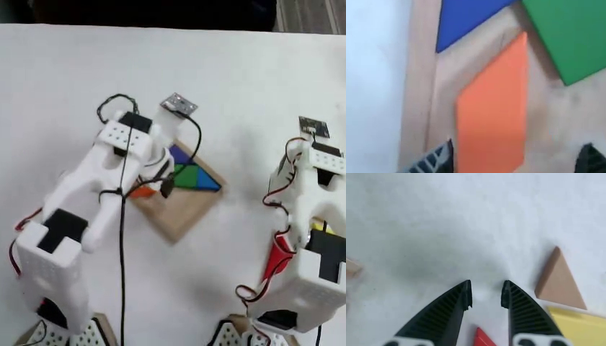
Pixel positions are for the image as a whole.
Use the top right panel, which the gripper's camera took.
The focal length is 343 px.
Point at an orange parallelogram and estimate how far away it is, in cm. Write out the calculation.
Position in the image: (494, 119)
Opposite edges: (456, 121), (525, 123)
Size in the image = sqrt((525 - 456)^2 + (123 - 121)^2) = 69 px
Actual size: about 2.6 cm
Depth = focal length * actual size / size in the image = 343 * 2.6 / 69 = 12.9 cm
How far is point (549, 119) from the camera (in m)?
0.137
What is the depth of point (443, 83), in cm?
13.3
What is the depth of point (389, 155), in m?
0.147
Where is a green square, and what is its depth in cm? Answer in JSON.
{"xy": [588, 12], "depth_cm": 11.1}
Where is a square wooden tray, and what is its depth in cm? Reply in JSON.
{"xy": [416, 62], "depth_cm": 12.6}
